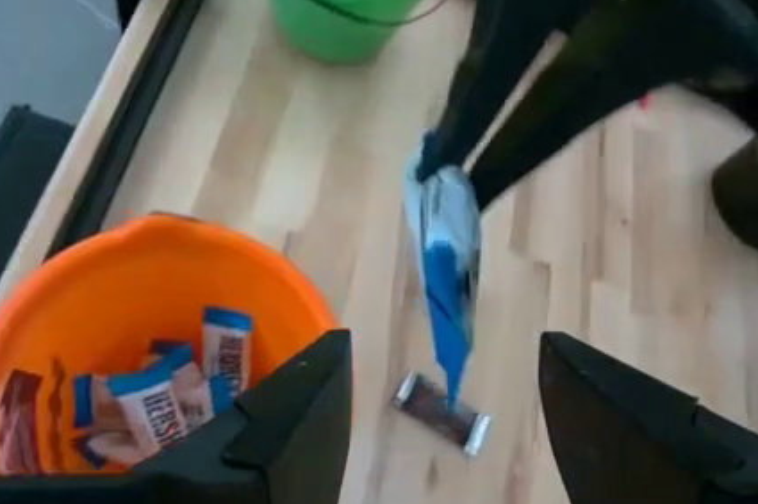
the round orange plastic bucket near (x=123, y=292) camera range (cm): 31.9
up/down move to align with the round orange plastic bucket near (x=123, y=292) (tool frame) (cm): down 7.3
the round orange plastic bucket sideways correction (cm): left 16.1
